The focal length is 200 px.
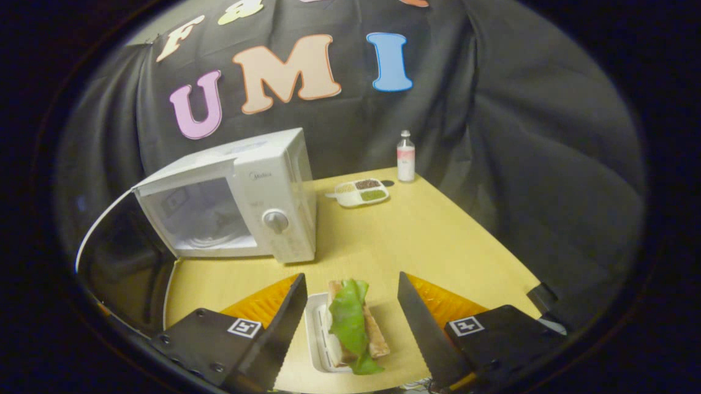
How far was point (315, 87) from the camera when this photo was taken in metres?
0.623

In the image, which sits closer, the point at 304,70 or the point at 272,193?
the point at 272,193

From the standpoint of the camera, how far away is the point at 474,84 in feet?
2.051

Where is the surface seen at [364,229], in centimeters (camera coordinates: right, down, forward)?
(3.6, 9.3, 48.3)

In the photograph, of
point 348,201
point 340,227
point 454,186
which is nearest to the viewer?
point 340,227

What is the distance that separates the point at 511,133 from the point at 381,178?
1.993ft

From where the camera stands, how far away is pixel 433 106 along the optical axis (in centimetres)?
70.5

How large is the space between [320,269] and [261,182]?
22.9 cm

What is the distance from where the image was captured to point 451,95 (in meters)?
0.688

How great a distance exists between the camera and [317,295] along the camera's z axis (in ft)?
0.901

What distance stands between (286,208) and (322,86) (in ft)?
1.922

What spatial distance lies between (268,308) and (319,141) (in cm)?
73.2

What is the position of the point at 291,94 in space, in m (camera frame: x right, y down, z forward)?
(-0.224, -0.437, 0.623)

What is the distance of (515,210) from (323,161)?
867 mm

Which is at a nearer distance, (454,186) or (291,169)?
(291,169)

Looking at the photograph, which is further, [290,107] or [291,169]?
[290,107]

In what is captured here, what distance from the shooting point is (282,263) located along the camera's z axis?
0.390 meters

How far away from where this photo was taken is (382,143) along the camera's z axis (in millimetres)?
773

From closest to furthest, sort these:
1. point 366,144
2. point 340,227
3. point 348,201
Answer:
point 340,227
point 348,201
point 366,144

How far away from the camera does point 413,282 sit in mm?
116

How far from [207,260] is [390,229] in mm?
494

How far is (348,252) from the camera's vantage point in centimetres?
41.2

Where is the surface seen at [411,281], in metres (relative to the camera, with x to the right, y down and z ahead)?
(0.041, 0.065, 0.119)
